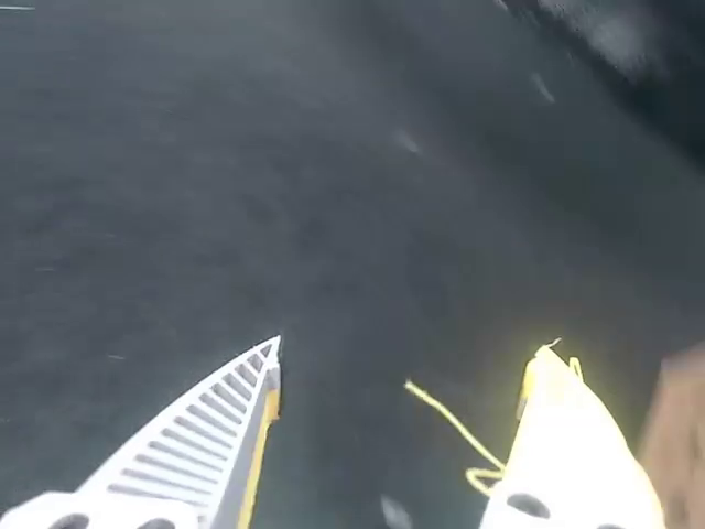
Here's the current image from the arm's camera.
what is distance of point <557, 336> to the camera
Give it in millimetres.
251
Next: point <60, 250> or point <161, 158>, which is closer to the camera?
point <60, 250>
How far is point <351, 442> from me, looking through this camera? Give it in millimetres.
202
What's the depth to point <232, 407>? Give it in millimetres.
102
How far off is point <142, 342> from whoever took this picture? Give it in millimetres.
201
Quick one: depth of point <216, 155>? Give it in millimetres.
252
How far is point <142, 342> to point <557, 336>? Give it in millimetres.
194
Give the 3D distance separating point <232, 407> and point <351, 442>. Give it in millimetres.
113
